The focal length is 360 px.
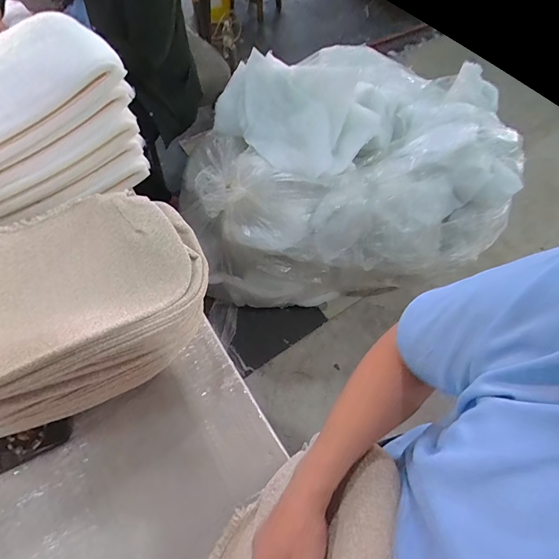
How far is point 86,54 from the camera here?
24.73 inches

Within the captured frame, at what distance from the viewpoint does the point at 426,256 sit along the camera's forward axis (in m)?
1.156

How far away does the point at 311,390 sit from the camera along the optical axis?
1.379 meters

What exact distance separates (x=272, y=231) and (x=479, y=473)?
908 millimetres

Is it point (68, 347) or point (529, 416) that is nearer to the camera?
point (529, 416)

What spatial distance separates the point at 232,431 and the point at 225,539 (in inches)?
5.89

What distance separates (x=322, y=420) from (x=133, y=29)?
1438 millimetres

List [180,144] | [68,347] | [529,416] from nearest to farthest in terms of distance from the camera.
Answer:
[529,416] < [68,347] < [180,144]

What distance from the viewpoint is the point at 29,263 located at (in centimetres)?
56.3

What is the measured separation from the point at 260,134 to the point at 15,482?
42.97 inches

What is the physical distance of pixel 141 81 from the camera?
120.6cm

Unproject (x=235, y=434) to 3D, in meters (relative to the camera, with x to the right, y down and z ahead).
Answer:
(-0.075, 0.265, 0.608)

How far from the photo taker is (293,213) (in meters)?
1.077

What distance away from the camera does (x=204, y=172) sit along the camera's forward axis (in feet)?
3.847

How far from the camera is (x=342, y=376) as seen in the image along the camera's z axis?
55.10 inches

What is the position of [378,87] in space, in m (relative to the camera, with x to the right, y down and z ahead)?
(0.346, -0.669, 1.236)

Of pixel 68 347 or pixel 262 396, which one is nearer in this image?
pixel 68 347

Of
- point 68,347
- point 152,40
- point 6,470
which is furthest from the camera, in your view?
point 152,40

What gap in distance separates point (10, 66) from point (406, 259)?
107.0cm

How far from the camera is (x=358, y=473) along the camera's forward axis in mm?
442

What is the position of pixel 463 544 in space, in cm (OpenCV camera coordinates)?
(12.4, 17.8, 23.9)

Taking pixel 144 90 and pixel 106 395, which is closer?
pixel 106 395

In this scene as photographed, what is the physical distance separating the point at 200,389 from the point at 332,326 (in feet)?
2.853
